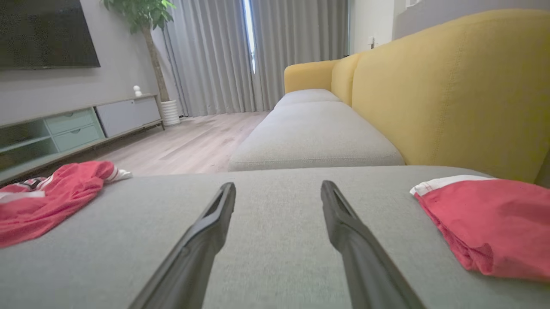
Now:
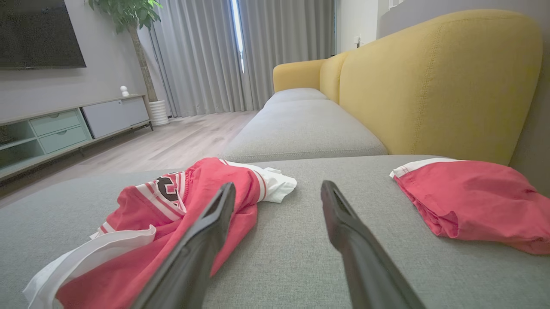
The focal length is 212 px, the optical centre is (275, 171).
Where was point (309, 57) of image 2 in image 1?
[321, 58]
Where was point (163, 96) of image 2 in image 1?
[175, 96]
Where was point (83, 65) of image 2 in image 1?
[98, 65]
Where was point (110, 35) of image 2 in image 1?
[124, 35]
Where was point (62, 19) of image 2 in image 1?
[78, 20]
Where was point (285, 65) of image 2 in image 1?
[296, 66]
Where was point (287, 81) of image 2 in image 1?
[298, 82]
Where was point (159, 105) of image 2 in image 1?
[171, 105]
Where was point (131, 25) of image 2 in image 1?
[145, 26]
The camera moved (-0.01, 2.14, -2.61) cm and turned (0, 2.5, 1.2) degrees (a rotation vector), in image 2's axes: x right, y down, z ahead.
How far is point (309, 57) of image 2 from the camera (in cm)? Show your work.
In image 1: (321, 58)
Lens distortion: small
With the camera's turn undone = (321, 58) rotated by (0, -2.5, -1.2) degrees = (309, 58)
Shift in y = 58 - 57 = 1 px, too small to triangulate
Depth by eye ≈ 335.4 cm
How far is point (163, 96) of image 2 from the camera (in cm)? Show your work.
In image 1: (175, 96)
Lens distortion: small
With the camera's turn undone = (175, 96) rotated by (0, -2.5, -1.2) degrees = (162, 97)
Shift in x = 162 - 163 = -1 px, too small to triangulate
Depth by eye ≈ 373.8 cm
